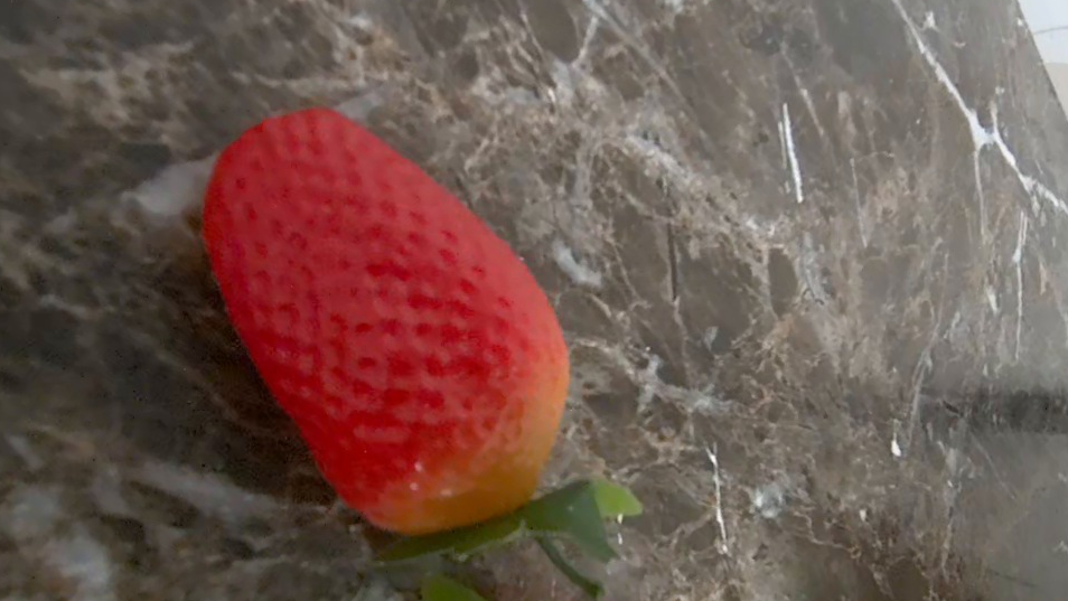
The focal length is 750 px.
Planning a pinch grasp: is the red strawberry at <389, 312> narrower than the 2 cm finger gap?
no
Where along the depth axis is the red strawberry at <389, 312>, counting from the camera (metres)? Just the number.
0.094
